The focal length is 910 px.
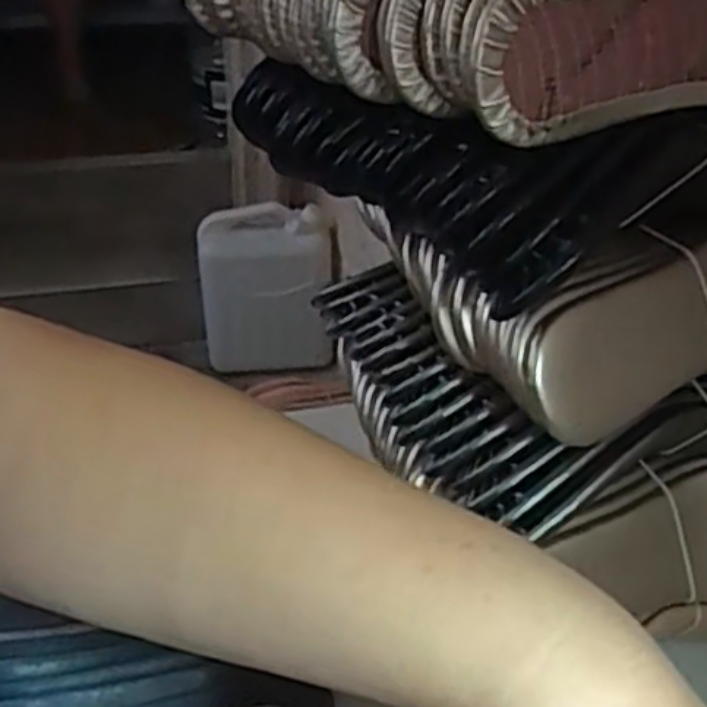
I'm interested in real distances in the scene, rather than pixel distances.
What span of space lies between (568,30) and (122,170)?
209.0 centimetres

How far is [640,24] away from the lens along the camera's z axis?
0.28 meters

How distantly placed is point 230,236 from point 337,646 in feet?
5.64

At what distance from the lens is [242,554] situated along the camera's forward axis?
0.795ft

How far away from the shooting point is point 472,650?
21.0 centimetres

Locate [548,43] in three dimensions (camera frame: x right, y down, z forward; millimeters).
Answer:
(61, -96, 274)

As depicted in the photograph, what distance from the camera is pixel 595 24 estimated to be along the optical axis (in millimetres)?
279

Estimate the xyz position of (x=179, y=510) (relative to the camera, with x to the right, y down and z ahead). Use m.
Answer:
(-0.046, 0.042, 0.250)

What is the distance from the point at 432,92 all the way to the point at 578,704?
0.652ft

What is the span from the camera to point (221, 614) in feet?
0.82

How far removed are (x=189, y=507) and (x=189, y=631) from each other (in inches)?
1.53

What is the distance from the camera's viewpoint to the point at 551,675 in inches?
7.90

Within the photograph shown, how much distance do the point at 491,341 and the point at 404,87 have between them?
0.347 feet

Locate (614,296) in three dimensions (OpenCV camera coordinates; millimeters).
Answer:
(103, -23, 349)

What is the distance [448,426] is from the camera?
0.40m

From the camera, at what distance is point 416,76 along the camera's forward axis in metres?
0.30

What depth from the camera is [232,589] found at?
24.5 cm
